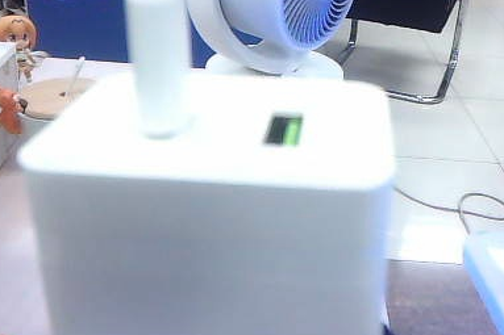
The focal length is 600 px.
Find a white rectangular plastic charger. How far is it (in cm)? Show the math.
Position in the image: (215, 252)
Edges: (38, 239), (384, 239)
Apparent size = 384 - 38 = 346 px
Physical size ≈ 4.0 cm
Depth = focal length × physical size / apparent size = 600 × 4.0 / 346 = 6.9 cm
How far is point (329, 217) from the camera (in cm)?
6.4
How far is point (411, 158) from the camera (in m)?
2.344
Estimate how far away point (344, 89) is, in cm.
8.6
